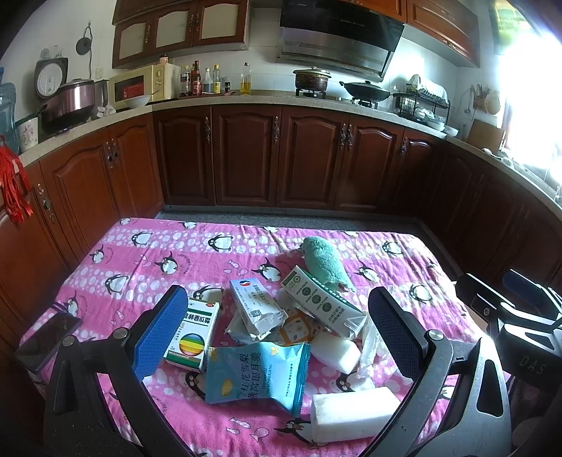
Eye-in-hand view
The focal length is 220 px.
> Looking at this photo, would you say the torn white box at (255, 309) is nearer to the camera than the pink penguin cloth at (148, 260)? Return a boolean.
true
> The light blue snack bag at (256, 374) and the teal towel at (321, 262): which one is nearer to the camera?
the light blue snack bag
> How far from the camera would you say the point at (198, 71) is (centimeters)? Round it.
114 centimeters
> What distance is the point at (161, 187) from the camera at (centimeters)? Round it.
133 centimeters
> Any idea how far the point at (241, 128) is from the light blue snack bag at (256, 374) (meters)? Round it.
1.23 meters
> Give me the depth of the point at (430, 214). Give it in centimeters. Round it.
140 centimeters
